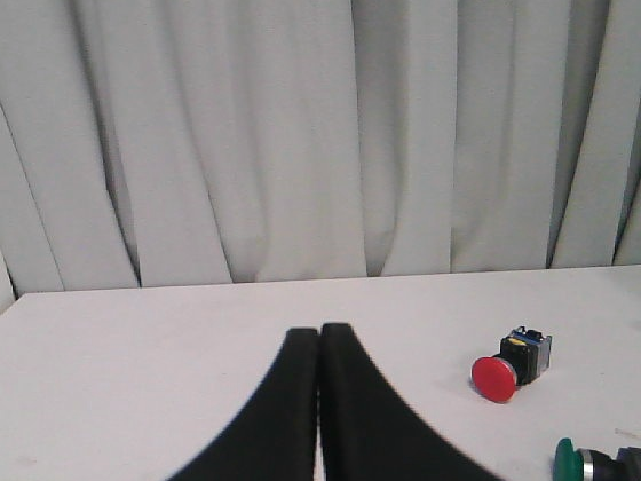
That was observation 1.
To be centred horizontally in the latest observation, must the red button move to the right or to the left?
left
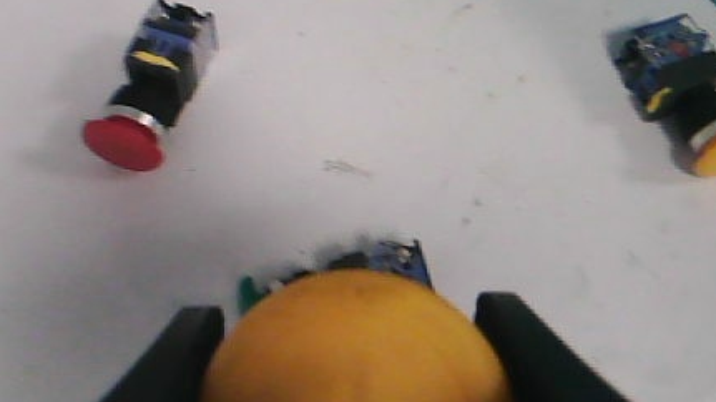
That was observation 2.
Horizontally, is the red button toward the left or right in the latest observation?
left
